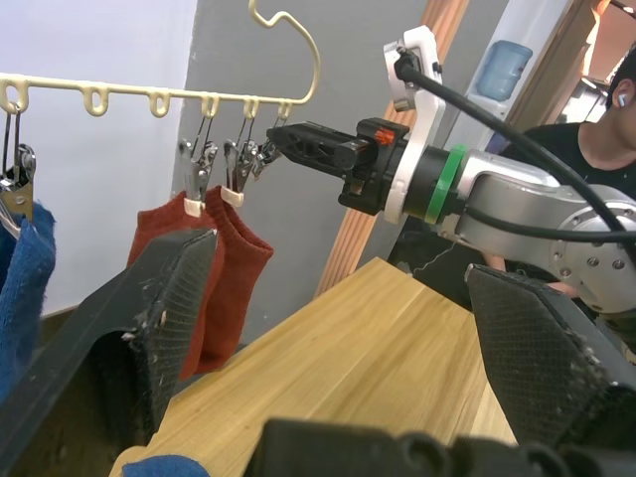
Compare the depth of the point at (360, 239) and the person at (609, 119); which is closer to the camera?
The point at (360, 239) is closest.
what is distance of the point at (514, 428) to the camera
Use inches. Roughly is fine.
It's roughly 3 inches from the lens.
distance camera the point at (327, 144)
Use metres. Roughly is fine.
It's 0.26 metres away.
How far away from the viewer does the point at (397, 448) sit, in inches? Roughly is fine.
2 inches.
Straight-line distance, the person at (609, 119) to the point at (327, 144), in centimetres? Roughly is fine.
Close to 89 centimetres.
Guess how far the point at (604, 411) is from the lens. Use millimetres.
Depth: 61 millimetres.
